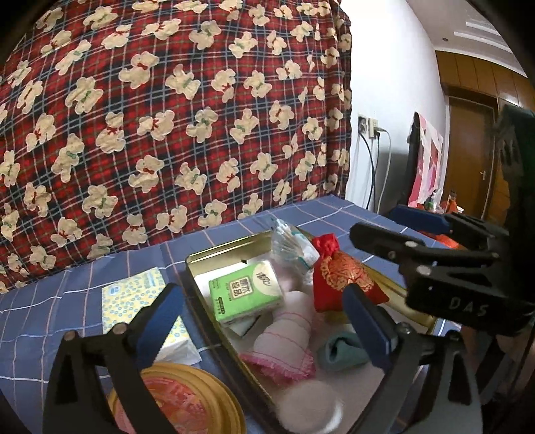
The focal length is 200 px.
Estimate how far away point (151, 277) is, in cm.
22.5
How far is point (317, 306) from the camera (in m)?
0.17
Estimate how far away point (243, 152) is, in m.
0.46
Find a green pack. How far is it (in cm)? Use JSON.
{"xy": [249, 291], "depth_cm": 18.8}
